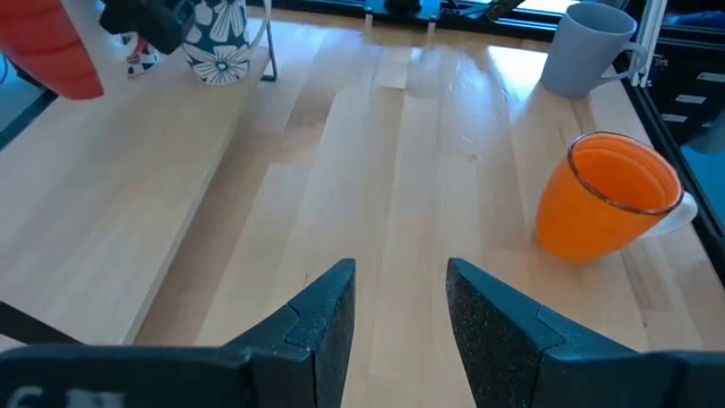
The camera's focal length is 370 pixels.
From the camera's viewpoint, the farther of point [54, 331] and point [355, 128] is point [355, 128].
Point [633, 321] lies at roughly 12.7 in from the camera.
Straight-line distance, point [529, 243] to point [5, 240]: 17.9 in.
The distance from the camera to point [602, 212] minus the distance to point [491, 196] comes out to -4.8 in.
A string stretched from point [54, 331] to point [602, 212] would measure 14.1 in.
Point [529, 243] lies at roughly 14.4 in from the camera.
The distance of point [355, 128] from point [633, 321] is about 13.7 in.
